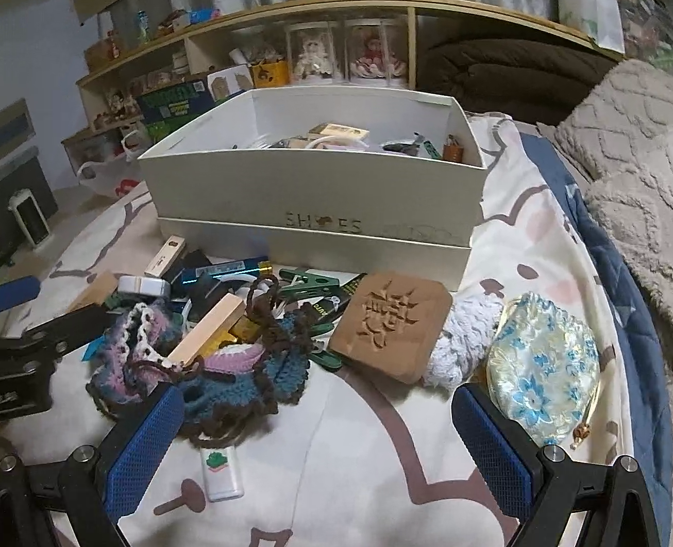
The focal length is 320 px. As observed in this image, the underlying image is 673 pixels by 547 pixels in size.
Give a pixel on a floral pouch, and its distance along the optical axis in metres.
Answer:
[543, 367], 0.156 metres

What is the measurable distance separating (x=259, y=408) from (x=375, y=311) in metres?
0.098

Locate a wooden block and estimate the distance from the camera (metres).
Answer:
[208,329], 0.213 metres

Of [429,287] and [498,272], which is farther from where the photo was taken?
[498,272]

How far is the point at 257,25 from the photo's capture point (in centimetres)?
78.9

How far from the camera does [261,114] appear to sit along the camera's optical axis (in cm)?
45.1

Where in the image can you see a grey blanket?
(652, 197)

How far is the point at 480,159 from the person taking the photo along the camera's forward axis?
0.209 metres

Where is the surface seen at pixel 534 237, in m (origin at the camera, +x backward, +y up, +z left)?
(-0.303, 0.042, -0.220)

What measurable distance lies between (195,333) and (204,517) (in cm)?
12.8

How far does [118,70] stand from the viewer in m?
0.951

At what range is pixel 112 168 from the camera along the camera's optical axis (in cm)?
84.6

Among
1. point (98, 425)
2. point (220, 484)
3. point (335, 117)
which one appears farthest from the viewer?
point (335, 117)

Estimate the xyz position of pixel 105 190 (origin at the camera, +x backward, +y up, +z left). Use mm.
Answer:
(-893, 314, 818)

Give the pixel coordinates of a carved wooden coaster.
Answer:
(391, 331)

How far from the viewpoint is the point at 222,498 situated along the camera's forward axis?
5.58 inches

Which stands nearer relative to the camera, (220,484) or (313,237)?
(220,484)

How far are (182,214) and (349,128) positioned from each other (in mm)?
256

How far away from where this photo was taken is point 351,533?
0.422ft

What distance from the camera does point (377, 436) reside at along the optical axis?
0.172 m

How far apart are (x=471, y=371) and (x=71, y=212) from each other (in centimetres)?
149.6
